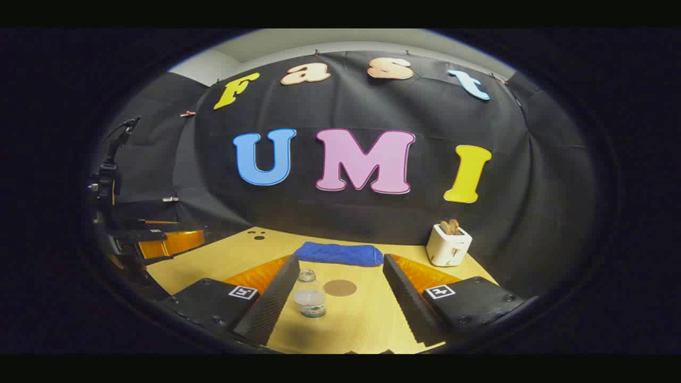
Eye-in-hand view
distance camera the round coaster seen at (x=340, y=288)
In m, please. Looks like 0.53 m.
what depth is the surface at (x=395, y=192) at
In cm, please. Depth: 67 cm.
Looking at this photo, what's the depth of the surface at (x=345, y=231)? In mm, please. Approximately 772 mm.
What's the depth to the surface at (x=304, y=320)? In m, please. The depth is 0.37 m.
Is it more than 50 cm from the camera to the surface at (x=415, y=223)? Yes.
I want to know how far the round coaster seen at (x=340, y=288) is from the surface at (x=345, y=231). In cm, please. Looks like 31 cm.
